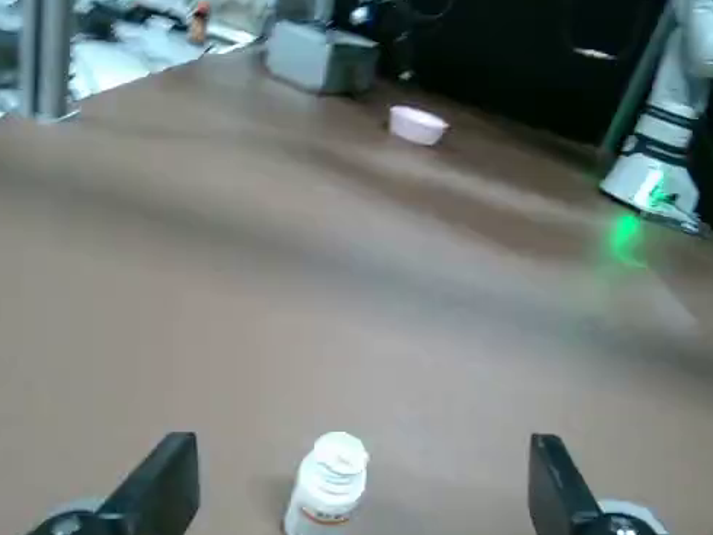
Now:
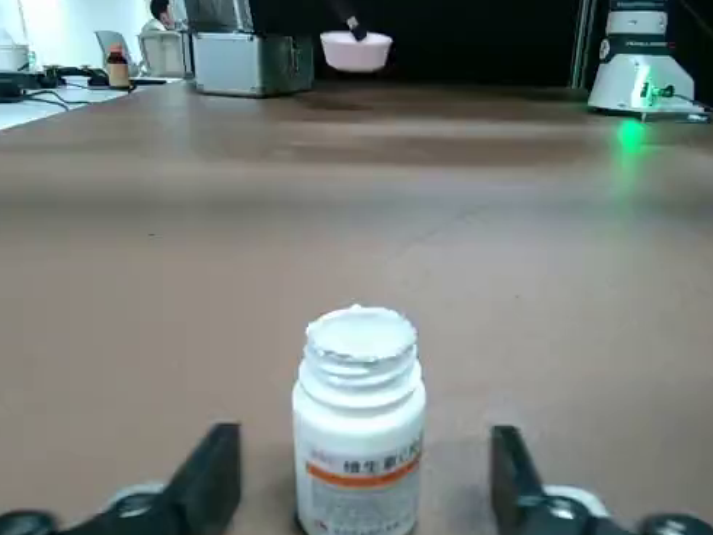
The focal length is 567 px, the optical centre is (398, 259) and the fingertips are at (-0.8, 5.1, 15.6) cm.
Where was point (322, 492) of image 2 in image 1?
[301, 520]
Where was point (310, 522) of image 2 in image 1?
[290, 530]
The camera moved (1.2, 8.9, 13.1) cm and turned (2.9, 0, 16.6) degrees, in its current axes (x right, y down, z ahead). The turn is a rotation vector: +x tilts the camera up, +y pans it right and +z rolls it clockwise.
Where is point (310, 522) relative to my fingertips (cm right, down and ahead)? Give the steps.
Same point in image 1: (290, 530)
Lens distortion: small
With the camera's turn undone = (290, 530) rotated by (-2.9, 0, -16.6) degrees = (375, 586)
Shift in x = 375 - 310 = 65 px
Pixels from centre = 375 - 398 = -23 px
Depth = (focal length · move right - pixels from centre · move ahead) / shift = (567 · 1.2 - (-23) · 13.1) / 65 = (680.4 - (-301.3)) / 65 = 981.7 / 65 = 15.1 cm
Right of the camera = (x - centre x) · depth / focal length = (310 - 398) · 15.1 / 567 = -2.3 cm
Down from the camera = (y - centre y) · depth / focal length = (522 - 259) · 15.1 / 567 = 7.0 cm
Offset = (right, down, depth) - fingertips = (-2.3, 7.0, 15.1) - (-0.8, 5.1, 15.6) = (-1.5, 1.9, -0.5) cm
If I closed now, would that point be between the fingertips? no
